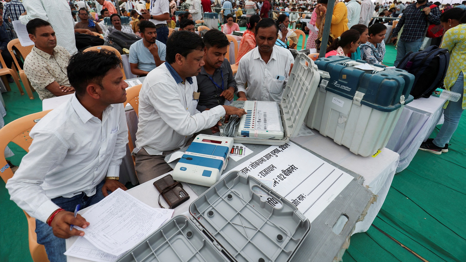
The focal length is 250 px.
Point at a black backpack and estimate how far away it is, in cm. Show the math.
Position in the image: (426, 69)
Opposite edges: (414, 99), (436, 46)
Span in the image = sqrt((436 - 414)^2 + (99 - 46)^2) = 57 px
Actual span ≈ 42.4 cm
Distance from the camera = focal length * actual span / span in the image = 250 * 42.4 / 57 = 186.0 cm
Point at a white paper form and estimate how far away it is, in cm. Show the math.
Position in the image: (297, 177)
Opposite edges: (250, 158), (338, 193)
Span in the image = sqrt((338 - 250)^2 + (193 - 158)^2) = 95 px
Actual span ≈ 40.5 cm
Distance from the camera = focal length * actual span / span in the image = 250 * 40.5 / 95 = 106.6 cm
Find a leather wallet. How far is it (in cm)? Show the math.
Position in the image: (170, 192)
Opposite edges: (159, 179), (181, 203)
Span in the image = sqrt((181 - 159)^2 + (203 - 179)^2) = 33 px
Actual span ≈ 13.0 cm
Distance from the camera = focal length * actual span / span in the image = 250 * 13.0 / 33 = 98.5 cm
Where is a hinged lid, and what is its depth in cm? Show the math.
Position in the image: (299, 92)
Opposite edges: (288, 137), (309, 58)
Span in the image = sqrt((309 - 288)^2 + (137 - 58)^2) = 82 px
Actual span ≈ 41.4 cm
Distance from the camera = focal length * actual span / span in the image = 250 * 41.4 / 82 = 126.2 cm
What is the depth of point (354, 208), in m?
0.94
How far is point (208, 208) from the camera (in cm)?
88.0
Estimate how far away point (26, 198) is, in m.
0.90
